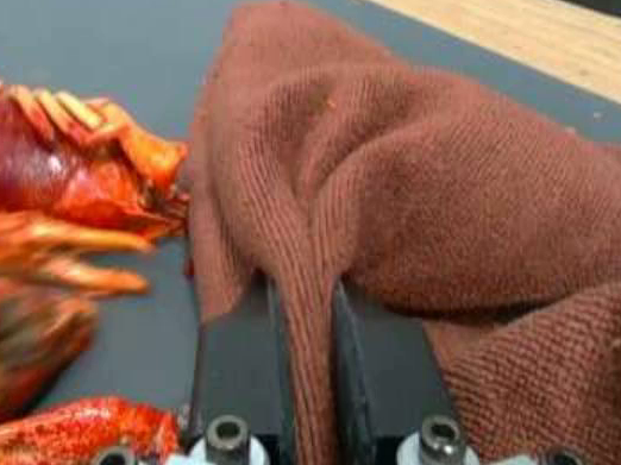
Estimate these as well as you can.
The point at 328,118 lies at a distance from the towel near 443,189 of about 3 cm.
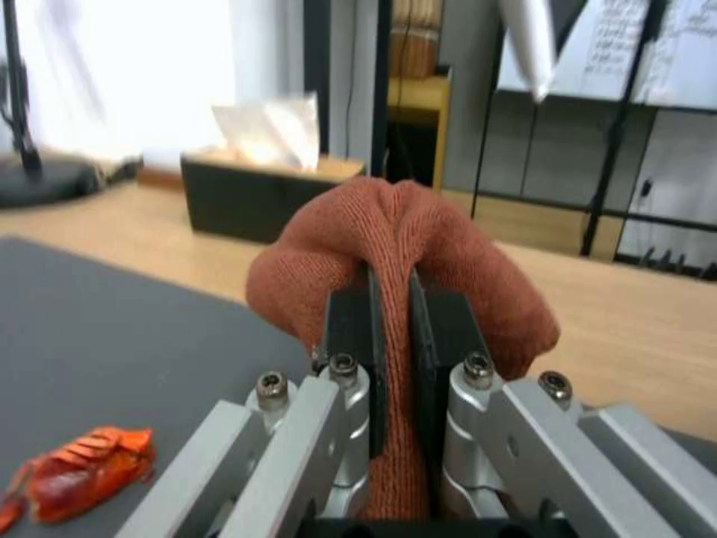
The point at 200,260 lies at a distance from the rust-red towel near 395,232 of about 35 cm.
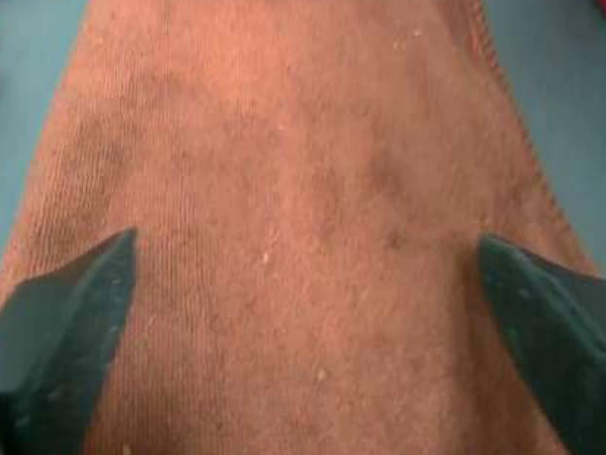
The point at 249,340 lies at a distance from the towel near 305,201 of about 4 cm.
